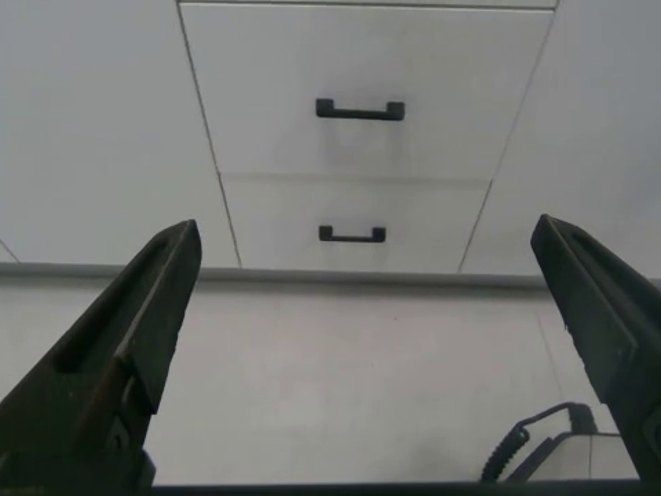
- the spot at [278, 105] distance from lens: 53.9 centimeters
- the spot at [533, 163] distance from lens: 59.9 centimeters
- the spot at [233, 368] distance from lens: 76.9 centimeters
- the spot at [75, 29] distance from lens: 48.1 centimeters
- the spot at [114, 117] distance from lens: 56.3 centimeters
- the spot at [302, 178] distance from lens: 62.5 centimeters
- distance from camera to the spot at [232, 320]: 82.9 centimeters
